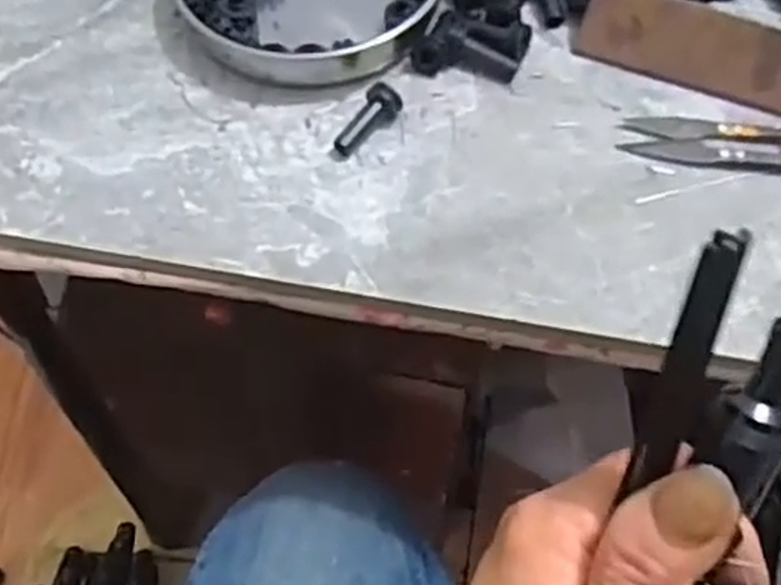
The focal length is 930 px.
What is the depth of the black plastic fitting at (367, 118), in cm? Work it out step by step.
Edge pixels: (391, 86), (341, 159)
Real span ≈ 4.2 cm
Apparent span = √((391 − 341)² + (159 − 86)²) = 88 px
Depth = focal length × real span ÷ apparent span = 930 × 4.2 ÷ 88 = 44.4 cm
